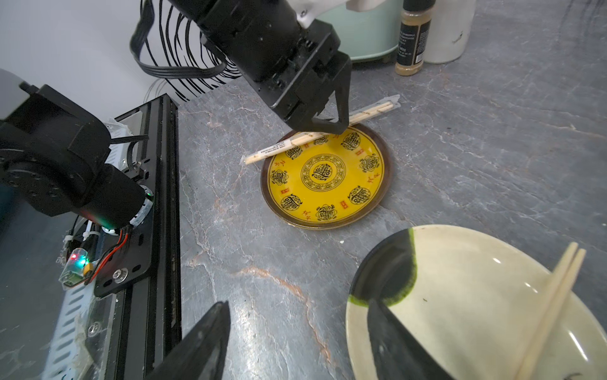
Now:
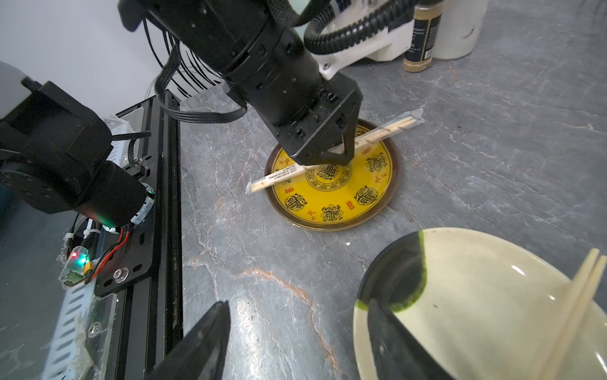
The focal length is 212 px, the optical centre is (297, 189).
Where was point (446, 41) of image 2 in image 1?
[436, 45]
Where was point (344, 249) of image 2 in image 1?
[338, 247]
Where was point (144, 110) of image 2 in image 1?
[142, 114]
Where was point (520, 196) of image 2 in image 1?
[506, 194]
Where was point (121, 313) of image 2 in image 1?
[121, 312]
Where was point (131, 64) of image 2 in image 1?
[129, 69]
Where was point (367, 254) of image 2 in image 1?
[360, 252]
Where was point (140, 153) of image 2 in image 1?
[139, 156]
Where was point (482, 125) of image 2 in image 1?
[470, 126]
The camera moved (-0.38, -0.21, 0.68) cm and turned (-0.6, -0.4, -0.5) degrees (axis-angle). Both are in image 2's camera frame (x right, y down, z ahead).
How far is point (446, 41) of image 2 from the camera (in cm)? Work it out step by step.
In image 1: (436, 45)
Lens distortion: small, but non-square pixels can throw off triangulation
Depth by eye: about 29.5 cm
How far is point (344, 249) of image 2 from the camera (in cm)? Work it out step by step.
In image 1: (338, 247)
Lens distortion: small
Without the rotation = (338, 247) rotated by (0.6, 0.4, 0.5) degrees = (339, 245)
Shift in x = 339 - 344 = -5 px, too small to triangulate
Depth by eye: about 20.3 cm
